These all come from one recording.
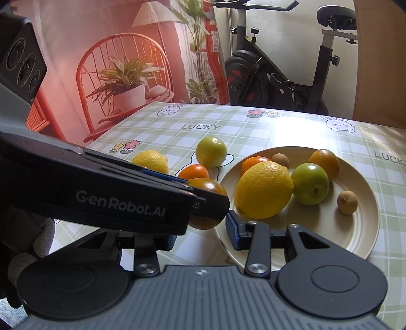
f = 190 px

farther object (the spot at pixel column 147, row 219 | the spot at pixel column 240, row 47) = spot at pixel column 240, row 47
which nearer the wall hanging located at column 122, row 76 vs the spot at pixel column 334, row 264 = spot at pixel column 334, row 264
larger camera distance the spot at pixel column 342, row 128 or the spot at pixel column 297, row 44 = spot at pixel column 297, row 44
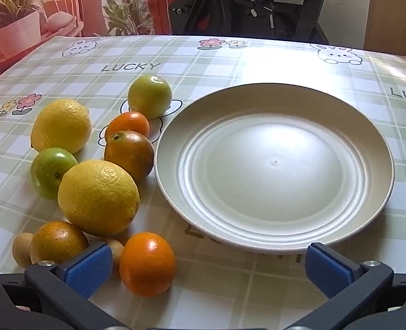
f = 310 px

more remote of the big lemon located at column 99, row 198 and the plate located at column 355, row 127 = plate
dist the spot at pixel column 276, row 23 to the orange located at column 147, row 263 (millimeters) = 1045
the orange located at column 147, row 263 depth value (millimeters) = 171
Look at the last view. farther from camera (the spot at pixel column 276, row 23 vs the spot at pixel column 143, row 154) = spot at pixel column 276, row 23
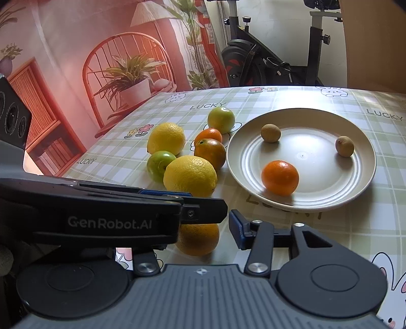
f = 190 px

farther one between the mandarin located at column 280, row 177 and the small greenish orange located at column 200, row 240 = mandarin
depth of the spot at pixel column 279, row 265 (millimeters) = 138
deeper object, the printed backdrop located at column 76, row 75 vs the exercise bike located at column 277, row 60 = exercise bike
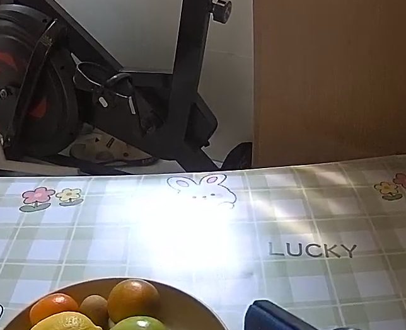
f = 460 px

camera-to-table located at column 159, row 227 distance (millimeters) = 494
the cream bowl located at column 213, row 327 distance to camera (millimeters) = 351
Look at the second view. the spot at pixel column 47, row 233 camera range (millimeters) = 184
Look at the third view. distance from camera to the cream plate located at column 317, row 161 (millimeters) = 205
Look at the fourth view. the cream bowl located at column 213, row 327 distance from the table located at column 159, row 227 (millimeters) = 165
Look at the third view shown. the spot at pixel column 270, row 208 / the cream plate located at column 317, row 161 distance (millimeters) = 88
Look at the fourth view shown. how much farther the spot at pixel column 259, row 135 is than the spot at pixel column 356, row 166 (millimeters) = 128
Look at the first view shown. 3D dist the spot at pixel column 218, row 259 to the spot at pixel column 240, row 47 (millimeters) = 1254
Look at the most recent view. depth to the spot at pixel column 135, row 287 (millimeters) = 360
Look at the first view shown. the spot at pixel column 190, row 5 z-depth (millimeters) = 721
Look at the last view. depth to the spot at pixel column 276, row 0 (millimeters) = 596
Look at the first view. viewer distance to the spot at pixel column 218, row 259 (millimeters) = 175
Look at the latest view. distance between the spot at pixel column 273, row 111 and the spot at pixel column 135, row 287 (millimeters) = 403
